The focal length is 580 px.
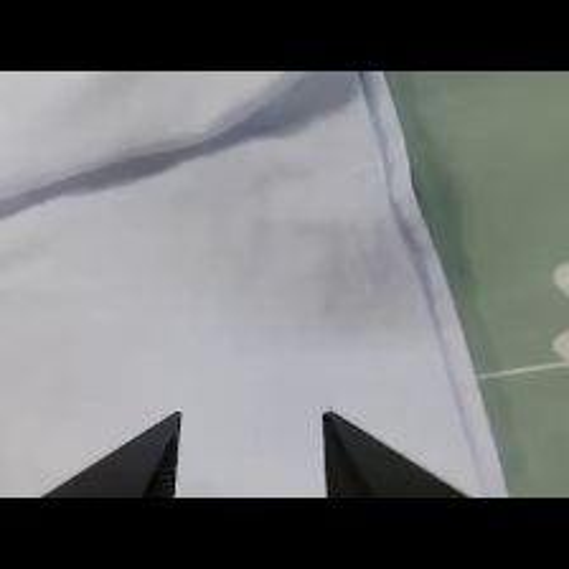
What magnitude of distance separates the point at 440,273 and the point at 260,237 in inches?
2.81

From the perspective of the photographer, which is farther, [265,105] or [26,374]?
[26,374]

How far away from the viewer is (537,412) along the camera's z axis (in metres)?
0.195

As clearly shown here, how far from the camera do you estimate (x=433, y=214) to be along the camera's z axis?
19.3 cm

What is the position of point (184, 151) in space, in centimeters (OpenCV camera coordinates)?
(-2.6, -6.8, 23.9)

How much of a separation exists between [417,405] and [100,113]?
0.589 ft

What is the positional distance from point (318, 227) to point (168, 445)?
0.326 ft

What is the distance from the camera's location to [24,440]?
0.356m

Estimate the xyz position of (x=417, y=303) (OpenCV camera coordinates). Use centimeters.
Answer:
(6.0, -0.4, 20.5)

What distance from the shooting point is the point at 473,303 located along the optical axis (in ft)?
0.639

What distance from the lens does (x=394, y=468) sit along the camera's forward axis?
149 millimetres

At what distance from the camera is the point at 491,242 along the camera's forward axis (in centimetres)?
18.6

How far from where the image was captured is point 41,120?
27.1 centimetres

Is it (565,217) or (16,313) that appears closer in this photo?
(565,217)

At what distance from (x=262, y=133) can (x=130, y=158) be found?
0.221 ft

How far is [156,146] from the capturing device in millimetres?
246

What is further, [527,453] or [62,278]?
[62,278]

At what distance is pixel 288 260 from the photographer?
228 millimetres

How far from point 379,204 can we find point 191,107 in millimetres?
86

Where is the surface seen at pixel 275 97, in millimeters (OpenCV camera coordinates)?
(10, -79, 211)

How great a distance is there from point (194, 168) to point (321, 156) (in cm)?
5.7
